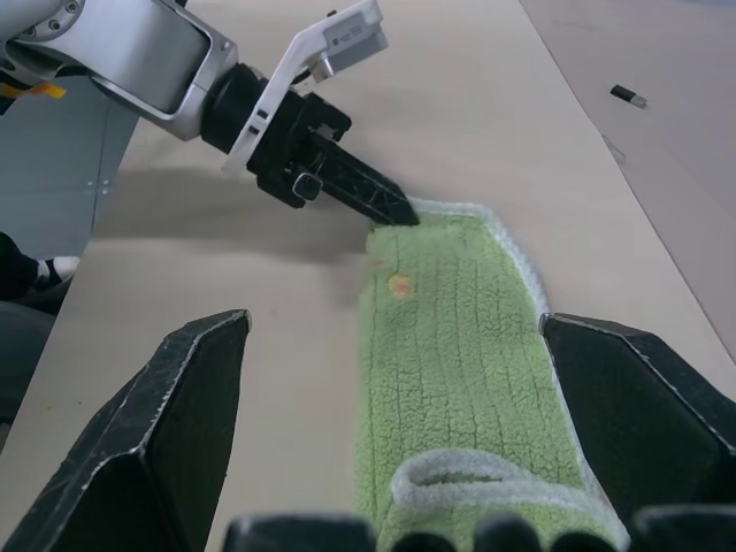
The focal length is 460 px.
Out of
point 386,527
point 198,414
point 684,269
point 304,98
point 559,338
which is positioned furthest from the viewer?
point 684,269

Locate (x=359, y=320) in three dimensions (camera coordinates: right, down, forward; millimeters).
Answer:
(-1, 25, 258)

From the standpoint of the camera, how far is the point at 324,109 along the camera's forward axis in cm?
25.8

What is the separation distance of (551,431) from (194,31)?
27.3 centimetres

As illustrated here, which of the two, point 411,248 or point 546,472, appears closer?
point 546,472

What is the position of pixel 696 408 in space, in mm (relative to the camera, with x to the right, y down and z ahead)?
(45, 18, 61)

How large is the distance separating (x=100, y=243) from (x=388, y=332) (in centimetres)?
18.3

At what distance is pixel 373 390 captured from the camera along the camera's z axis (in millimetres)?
233

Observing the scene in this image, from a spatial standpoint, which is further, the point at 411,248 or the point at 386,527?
the point at 411,248

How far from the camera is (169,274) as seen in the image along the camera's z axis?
10.54 inches

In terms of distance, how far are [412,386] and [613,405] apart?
0.164 metres

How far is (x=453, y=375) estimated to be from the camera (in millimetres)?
242

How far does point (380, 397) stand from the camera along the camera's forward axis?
231 mm

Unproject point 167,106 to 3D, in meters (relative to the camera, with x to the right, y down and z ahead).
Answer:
(-0.103, -0.090, 0.241)

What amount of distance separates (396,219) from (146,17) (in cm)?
17.2

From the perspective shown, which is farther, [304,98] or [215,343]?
[304,98]

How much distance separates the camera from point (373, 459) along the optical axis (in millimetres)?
212

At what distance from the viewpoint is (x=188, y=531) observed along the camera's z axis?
0.211ft

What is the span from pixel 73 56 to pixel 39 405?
0.168m

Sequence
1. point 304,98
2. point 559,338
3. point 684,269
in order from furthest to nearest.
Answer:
point 684,269, point 304,98, point 559,338

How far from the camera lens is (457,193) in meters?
0.333

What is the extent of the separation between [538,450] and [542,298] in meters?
0.095

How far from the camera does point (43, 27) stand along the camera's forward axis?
208 mm
